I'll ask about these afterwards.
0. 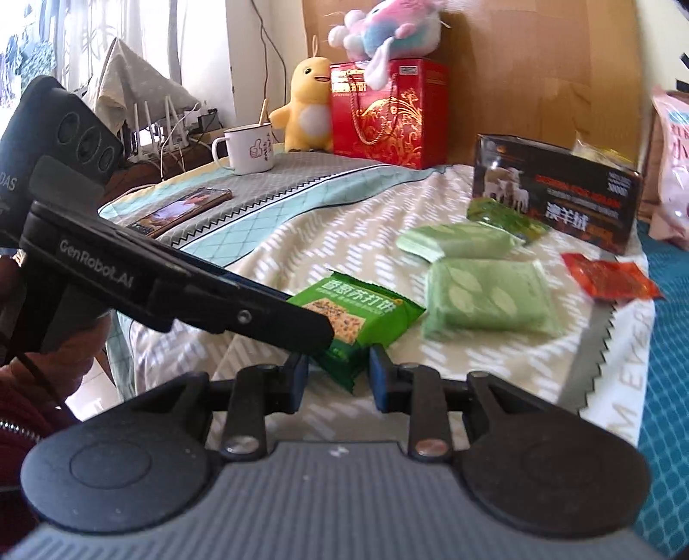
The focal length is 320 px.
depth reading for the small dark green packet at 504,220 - 283 millimeters
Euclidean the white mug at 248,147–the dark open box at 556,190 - 472 millimeters
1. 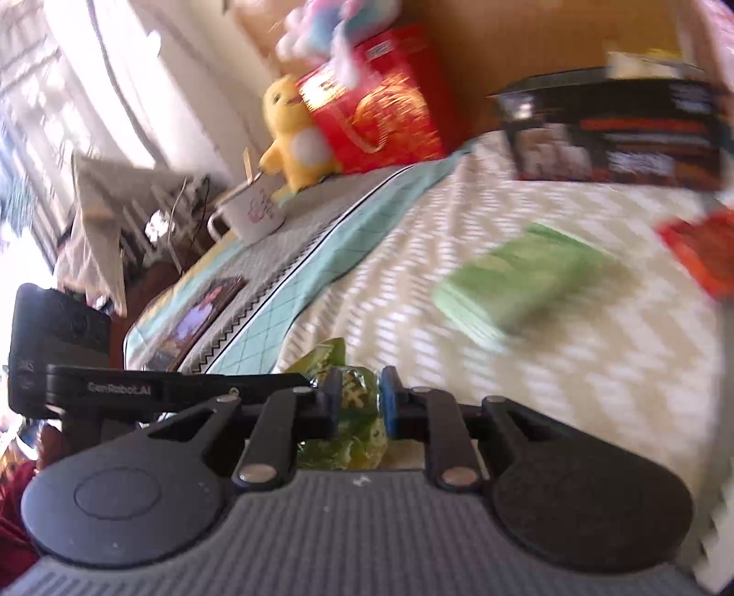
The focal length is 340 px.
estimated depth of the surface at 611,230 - 173 millimeters
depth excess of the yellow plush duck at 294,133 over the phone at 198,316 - 172 millimeters
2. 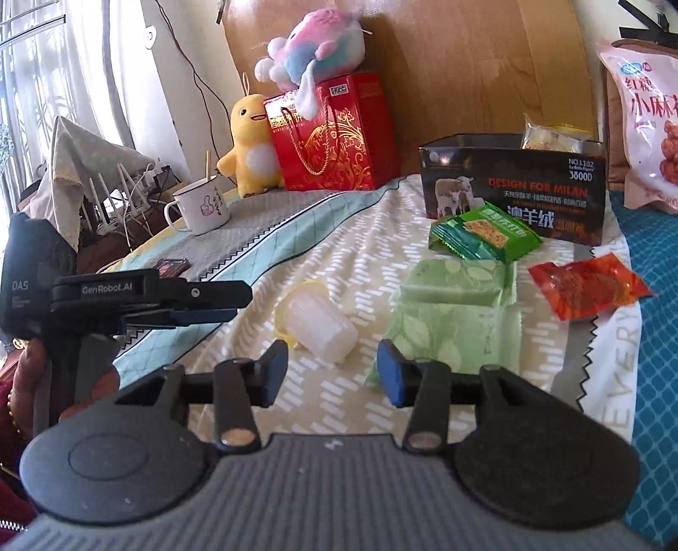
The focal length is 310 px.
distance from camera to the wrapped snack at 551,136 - 271 millimeters
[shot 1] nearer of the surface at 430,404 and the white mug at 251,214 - The surface at 430,404
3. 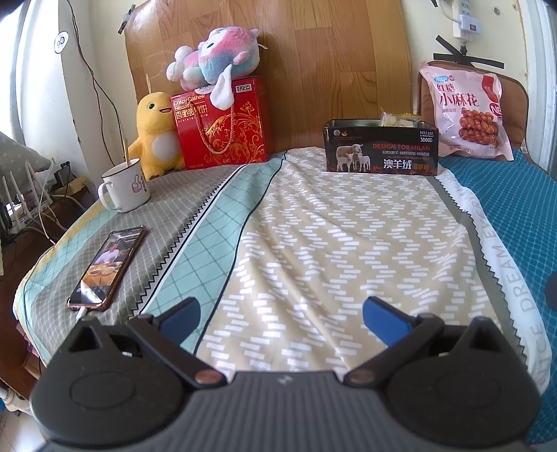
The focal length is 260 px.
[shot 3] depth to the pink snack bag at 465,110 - 408 millimeters
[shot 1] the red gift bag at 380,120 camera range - 449 millimeters
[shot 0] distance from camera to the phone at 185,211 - 378 millimeters
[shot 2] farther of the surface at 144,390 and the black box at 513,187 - The black box at 513,187
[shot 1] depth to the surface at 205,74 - 672 millimeters
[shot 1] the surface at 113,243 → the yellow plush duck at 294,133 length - 510 millimeters
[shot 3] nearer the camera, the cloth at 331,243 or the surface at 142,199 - The cloth at 331,243
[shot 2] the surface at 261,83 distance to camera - 632 millimeters
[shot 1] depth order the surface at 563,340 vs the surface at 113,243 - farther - The surface at 113,243
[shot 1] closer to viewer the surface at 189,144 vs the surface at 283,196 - The surface at 283,196
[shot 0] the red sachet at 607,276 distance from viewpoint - 181 millimeters
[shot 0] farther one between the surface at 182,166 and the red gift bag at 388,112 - The surface at 182,166
